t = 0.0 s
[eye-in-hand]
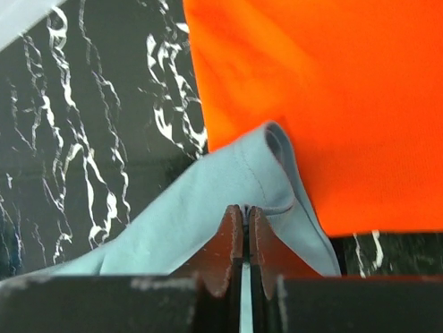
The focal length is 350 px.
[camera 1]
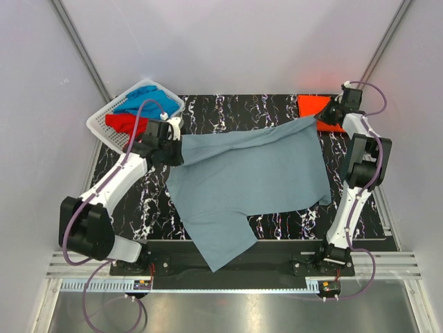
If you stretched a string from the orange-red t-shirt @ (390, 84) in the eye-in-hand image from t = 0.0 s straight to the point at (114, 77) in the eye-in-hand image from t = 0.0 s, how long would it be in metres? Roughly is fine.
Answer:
0.21
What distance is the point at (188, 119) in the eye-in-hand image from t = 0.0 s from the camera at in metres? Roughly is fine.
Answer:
0.25
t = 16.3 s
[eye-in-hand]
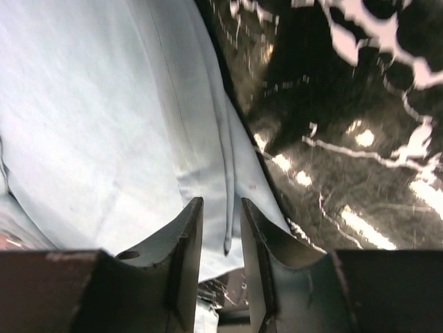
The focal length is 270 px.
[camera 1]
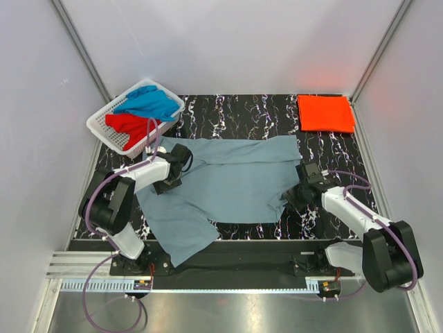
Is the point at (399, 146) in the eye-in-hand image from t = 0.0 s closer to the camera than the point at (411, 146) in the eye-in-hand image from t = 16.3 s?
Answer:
nope
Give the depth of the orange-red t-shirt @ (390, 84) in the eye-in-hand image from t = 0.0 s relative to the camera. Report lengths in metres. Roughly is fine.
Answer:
0.16
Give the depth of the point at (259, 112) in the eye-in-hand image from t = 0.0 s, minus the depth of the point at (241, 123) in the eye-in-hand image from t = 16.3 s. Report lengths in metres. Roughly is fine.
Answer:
0.05
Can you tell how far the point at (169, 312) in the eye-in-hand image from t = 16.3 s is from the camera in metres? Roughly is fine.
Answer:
0.07
